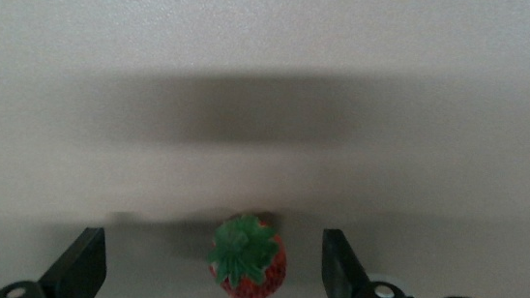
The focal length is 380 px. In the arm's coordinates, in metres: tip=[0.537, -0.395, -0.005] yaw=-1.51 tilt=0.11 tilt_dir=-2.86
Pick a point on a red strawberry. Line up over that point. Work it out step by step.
Red strawberry: pixel (247, 258)
Where the gripper would land: (214, 237)
Offset right in the picture: about 0.013 m
Offset up in the picture: about 0.004 m
Picture right, in the arm's axes = (cos(yaw), sin(yaw)) = (cos(-1.51), sin(-1.51)) = (0.061, -0.998)
Picture up, in the arm's axes = (-sin(yaw), cos(yaw)) = (0.998, 0.061)
Move = offset right * picture right + offset up * picture up = 0.013 * (0.061, -0.998) + 0.004 * (0.998, 0.061) = (0.005, -0.013) m
Target = tip + move = (0.537, -0.395) + (0.005, -0.013) = (0.542, -0.408) m
Length of the move = sqrt(0.005^2 + (-0.013)^2) = 0.014 m
Lined up before moving (within 0.02 m)? 0.014 < 0.02, so yes
